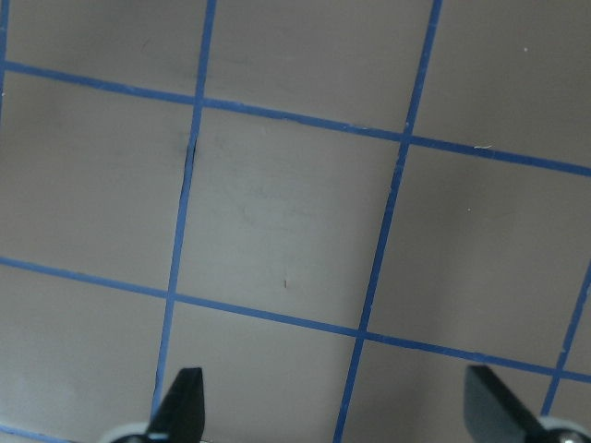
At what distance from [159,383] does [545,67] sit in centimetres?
59.0

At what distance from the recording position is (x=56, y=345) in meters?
0.555

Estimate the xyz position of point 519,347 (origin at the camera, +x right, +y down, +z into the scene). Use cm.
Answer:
(26.3, 15.2, 51.0)

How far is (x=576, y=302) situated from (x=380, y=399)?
25.8cm

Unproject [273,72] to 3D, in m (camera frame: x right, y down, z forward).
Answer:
(-0.029, -0.166, 0.478)

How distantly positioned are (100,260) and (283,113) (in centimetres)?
29.0

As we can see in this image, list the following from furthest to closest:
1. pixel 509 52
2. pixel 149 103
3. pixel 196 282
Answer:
pixel 196 282 > pixel 149 103 > pixel 509 52

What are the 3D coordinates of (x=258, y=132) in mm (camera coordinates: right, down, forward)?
(-48, -101, 491)

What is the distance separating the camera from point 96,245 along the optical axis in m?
0.528

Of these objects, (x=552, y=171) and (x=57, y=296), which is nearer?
(x=552, y=171)

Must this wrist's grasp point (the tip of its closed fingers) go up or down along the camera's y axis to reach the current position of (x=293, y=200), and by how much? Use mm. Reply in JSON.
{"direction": "up", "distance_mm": 82}

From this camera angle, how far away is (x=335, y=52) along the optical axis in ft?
1.542

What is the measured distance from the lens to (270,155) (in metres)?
0.494

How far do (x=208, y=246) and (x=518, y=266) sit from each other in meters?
0.365

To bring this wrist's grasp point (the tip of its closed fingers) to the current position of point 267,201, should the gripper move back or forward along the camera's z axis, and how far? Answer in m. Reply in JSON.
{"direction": "forward", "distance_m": 0.343}

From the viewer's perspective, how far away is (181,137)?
0.498 m

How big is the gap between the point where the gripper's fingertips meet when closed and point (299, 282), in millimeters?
357

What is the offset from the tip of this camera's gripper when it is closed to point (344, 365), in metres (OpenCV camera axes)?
(0.044, 0.121, 0.369)

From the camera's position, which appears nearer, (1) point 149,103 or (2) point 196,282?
(1) point 149,103

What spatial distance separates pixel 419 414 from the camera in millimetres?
533

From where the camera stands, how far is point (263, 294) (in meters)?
0.523

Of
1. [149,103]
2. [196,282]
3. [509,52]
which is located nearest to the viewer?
[509,52]

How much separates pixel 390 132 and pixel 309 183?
4.21 inches

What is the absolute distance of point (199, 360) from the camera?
0.544 meters

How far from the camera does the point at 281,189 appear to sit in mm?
500

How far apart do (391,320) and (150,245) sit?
307 millimetres

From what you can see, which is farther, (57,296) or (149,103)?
(57,296)
